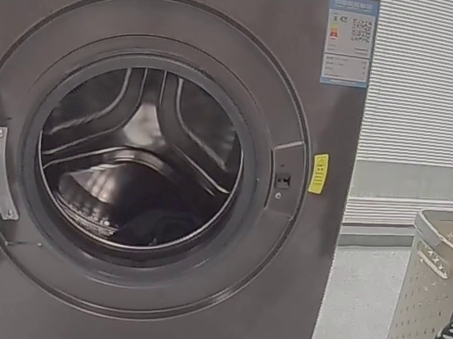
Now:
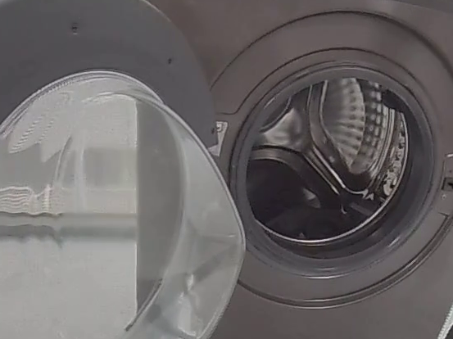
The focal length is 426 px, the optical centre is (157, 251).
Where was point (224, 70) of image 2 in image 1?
out of view
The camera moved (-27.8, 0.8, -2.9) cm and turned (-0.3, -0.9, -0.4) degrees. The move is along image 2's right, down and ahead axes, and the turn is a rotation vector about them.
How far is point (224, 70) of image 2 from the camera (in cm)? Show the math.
Match in image 1: out of view, so can't triangulate
Estimated depth: about 52.2 cm
